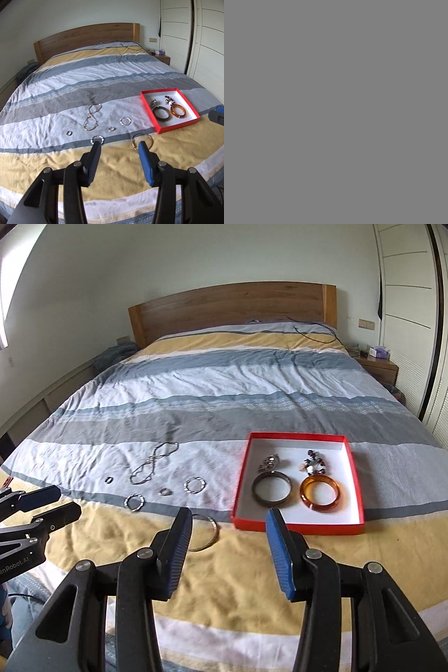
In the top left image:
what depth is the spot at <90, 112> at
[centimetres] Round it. About 43 cm
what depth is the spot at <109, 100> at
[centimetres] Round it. About 48 cm
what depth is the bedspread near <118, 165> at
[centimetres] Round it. About 27 cm
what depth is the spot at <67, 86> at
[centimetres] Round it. About 63 cm
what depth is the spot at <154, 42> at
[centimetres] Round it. About 166 cm
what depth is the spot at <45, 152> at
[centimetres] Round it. About 30 cm
